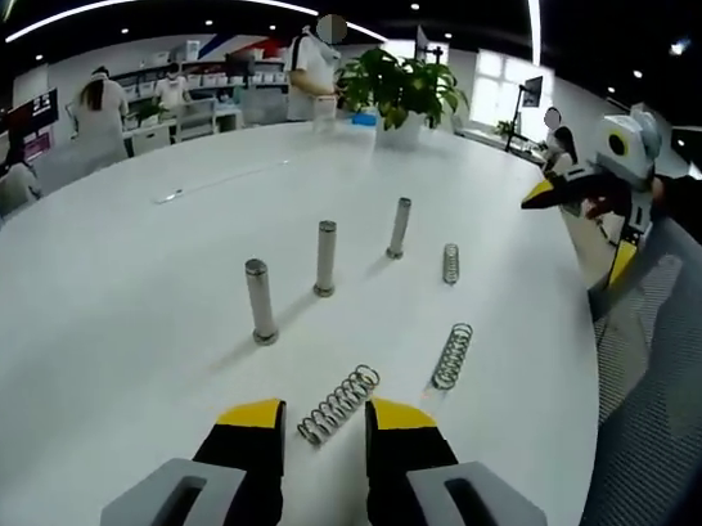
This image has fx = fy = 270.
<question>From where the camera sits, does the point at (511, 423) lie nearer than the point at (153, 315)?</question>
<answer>yes</answer>
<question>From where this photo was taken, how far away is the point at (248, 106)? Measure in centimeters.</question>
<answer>233.3</answer>
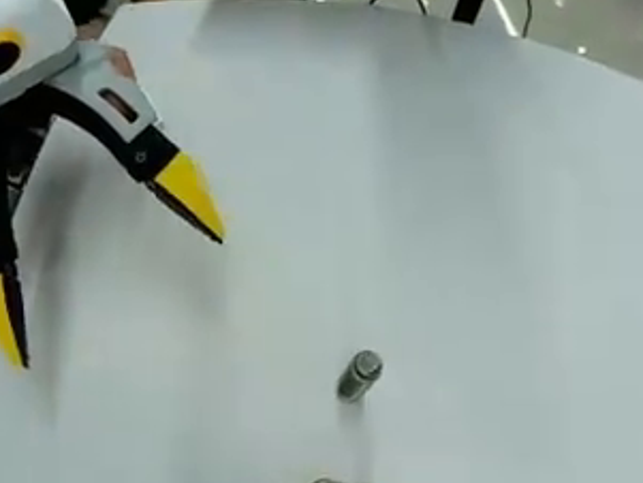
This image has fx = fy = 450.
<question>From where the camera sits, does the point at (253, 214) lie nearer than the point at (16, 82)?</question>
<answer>no</answer>
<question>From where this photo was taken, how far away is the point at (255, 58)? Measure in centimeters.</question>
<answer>39.2</answer>
